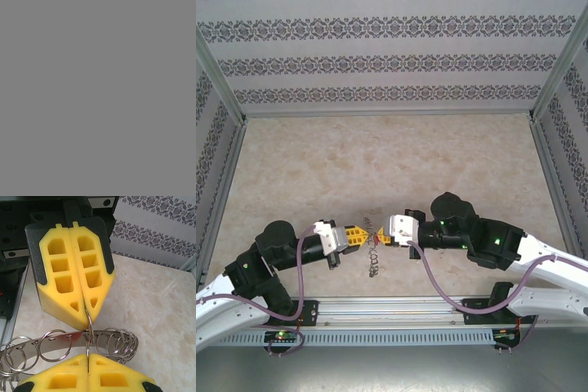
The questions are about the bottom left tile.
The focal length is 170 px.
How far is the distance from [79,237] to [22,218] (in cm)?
4.2

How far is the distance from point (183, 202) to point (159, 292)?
33.7 centimetres

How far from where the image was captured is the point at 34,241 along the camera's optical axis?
102 millimetres

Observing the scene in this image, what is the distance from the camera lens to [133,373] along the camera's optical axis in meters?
0.070

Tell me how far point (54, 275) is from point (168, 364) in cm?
45.4

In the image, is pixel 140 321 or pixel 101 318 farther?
pixel 140 321

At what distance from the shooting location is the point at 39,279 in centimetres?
9.9

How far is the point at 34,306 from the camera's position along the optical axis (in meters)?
0.416

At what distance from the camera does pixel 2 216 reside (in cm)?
10.7

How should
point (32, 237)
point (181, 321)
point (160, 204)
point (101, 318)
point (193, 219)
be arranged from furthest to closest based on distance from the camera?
point (193, 219), point (160, 204), point (181, 321), point (101, 318), point (32, 237)

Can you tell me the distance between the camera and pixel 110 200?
14.1 centimetres

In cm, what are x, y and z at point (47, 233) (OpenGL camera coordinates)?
(-3.1, 3.8, -10.6)

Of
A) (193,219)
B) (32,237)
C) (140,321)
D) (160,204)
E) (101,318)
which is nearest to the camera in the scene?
(32,237)

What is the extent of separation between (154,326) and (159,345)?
6.2 cm

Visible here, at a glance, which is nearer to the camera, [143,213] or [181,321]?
[181,321]

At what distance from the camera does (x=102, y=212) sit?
14.9 cm

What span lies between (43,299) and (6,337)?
30.3cm

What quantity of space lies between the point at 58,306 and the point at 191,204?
2.431 ft

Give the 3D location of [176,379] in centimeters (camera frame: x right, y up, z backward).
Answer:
(19.6, -21.5, -43.3)

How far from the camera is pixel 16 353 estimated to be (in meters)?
0.115

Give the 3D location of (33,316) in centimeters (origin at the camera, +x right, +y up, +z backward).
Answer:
(-15.4, -5.2, -39.9)

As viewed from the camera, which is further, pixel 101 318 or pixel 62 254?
pixel 101 318

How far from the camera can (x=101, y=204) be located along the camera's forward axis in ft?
0.460
